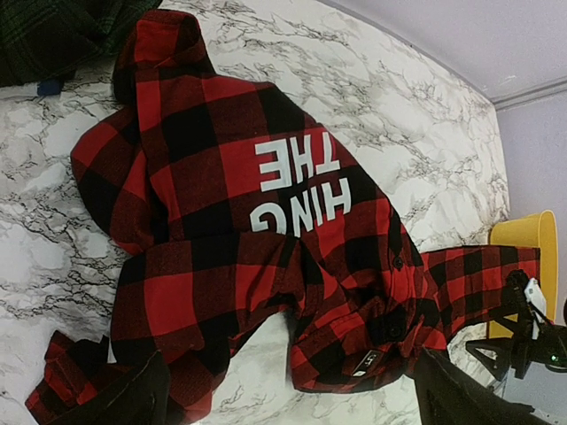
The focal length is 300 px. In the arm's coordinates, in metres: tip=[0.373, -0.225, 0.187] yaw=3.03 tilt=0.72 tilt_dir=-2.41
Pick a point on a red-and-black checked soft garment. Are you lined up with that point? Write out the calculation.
Red-and-black checked soft garment: pixel (249, 219)
Going straight down, the gripper lands at: (207, 309)
Gap right in the picture: about 0.032 m
Gap up in the picture: about 0.063 m
Picture right, in the arm's axes = (cos(yaw), sin(yaw)) = (cos(3.03), sin(3.03)) = (-0.994, 0.111)
Picture up, in the arm's axes = (-sin(yaw), cos(yaw)) = (-0.111, -0.994)
Move = gap right * picture right + gap up * picture up = 0.032 * (-0.994, 0.111) + 0.063 * (-0.111, -0.994) = (-0.039, -0.059) m
Target = tip + move = (0.373, -0.225) + (-0.039, -0.059) = (0.334, -0.284) m
Distance to move = sqrt((-0.039)^2 + (-0.059)^2) = 0.071 m
Lined up (within 0.02 m)? 0.071 >= 0.02, so no
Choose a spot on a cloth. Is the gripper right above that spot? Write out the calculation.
Cloth: pixel (95, 30)
Going straight down, the gripper lands at: (207, 309)
Gap right in the picture: about -0.102 m
Gap up in the picture: about 0.209 m
Picture right, in the arm's axes = (cos(yaw), sin(yaw)) = (cos(3.03), sin(3.03)) = (-0.994, 0.111)
Picture up, in the arm's axes = (-sin(yaw), cos(yaw)) = (-0.111, -0.994)
Move = gap right * picture right + gap up * picture up = -0.102 * (-0.994, 0.111) + 0.209 * (-0.111, -0.994) = (0.078, -0.219) m
Target = tip + move = (0.373, -0.225) + (0.078, -0.219) = (0.451, -0.444) m
Distance to move = sqrt(0.078^2 + (-0.219)^2) = 0.232 m
Lined up (within 0.02 m)? 0.232 >= 0.02, so no
